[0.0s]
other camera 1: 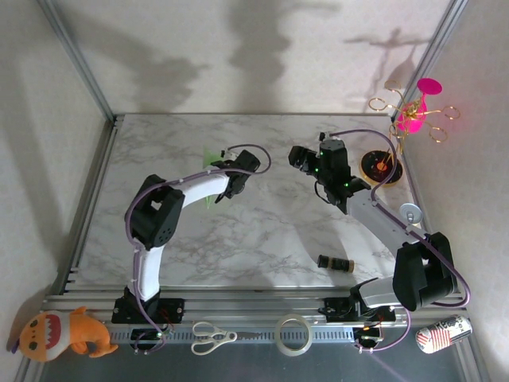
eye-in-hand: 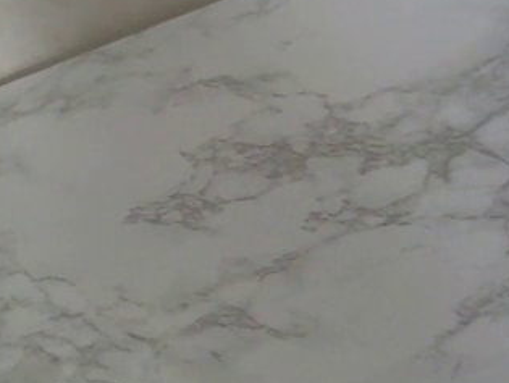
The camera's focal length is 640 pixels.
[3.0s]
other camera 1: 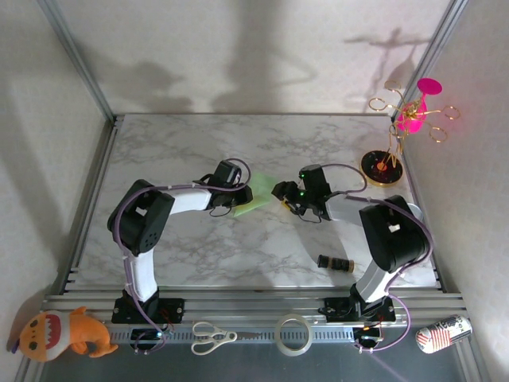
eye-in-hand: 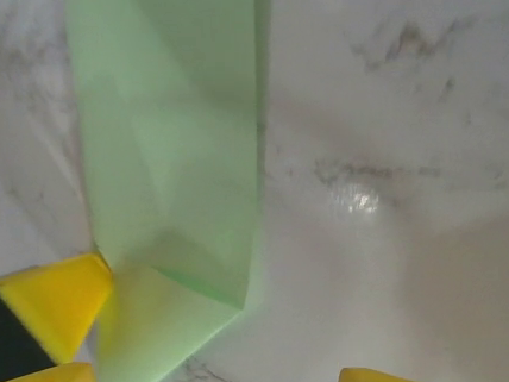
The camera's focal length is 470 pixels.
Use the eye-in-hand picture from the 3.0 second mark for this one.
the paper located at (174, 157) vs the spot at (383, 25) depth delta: 5.5cm
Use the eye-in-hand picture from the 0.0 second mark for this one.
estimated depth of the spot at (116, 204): 40.0cm
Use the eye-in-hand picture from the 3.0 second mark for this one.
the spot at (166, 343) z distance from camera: 17.5cm
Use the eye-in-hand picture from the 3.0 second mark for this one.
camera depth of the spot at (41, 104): 22.1cm
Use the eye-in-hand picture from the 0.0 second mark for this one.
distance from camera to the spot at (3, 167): 46.4cm
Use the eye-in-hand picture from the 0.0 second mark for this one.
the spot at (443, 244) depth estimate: 30.8cm
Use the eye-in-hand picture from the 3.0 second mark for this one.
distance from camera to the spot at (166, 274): 16.9cm
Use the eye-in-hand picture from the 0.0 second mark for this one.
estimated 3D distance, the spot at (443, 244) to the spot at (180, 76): 21.8cm
